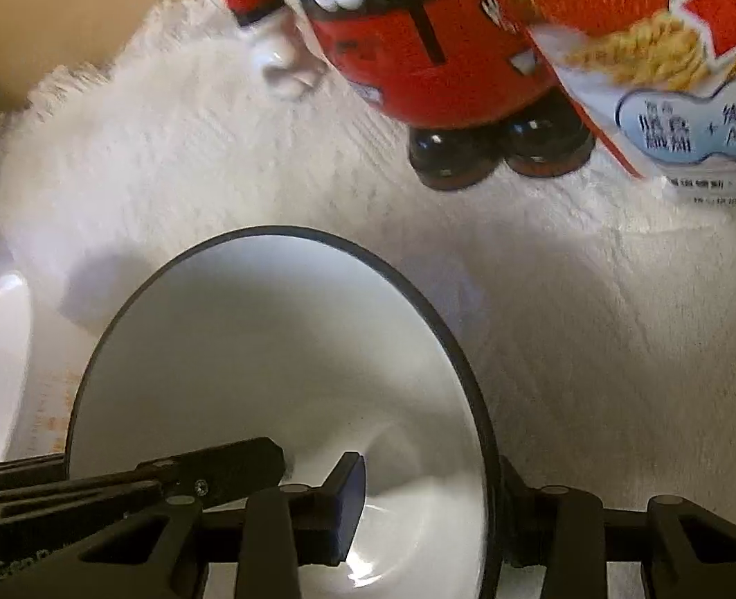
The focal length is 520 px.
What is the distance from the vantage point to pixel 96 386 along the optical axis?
5.43 inches

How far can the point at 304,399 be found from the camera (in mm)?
166

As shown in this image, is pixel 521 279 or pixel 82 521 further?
pixel 521 279

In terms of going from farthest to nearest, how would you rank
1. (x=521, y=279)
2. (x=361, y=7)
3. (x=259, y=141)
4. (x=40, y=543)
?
(x=259, y=141), (x=521, y=279), (x=361, y=7), (x=40, y=543)

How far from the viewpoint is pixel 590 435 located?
0.522ft

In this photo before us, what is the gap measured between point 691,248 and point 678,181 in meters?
0.031

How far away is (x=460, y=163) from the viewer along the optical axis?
0.225 metres

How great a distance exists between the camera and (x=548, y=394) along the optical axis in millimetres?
172

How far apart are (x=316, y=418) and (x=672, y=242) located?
146 millimetres

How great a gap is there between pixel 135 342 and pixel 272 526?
86 millimetres

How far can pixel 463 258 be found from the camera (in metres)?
0.213

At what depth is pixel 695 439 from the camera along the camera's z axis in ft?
0.462

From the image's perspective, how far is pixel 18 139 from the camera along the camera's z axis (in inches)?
13.38

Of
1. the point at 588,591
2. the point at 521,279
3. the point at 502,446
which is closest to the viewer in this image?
the point at 588,591

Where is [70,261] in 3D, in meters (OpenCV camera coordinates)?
(-0.216, -0.032, 0.332)

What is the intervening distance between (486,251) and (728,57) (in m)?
0.125

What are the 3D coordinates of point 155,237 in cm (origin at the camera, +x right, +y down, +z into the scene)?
(-13.2, -4.0, 30.1)

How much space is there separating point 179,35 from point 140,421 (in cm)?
24.2

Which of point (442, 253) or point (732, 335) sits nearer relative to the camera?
point (732, 335)

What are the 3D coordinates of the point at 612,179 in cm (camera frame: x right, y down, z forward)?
(10.1, -5.2, 19.6)

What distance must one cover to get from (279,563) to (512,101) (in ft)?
0.536

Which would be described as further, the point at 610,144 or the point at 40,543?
the point at 610,144

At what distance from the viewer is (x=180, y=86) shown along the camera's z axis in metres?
0.280
